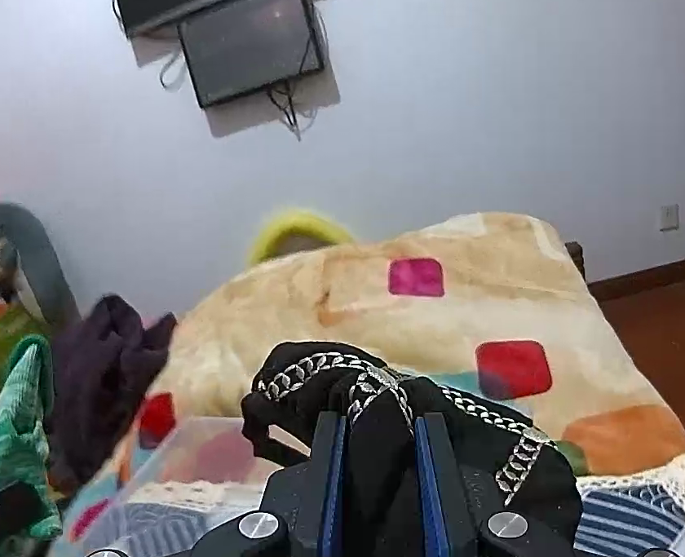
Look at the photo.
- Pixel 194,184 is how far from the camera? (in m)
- 1.572 meters
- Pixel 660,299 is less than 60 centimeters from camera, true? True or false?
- False
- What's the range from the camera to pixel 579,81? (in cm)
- 135.8 centimeters
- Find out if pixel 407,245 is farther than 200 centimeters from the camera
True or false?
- False
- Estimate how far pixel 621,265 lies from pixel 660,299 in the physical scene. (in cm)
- 18.5 centimeters
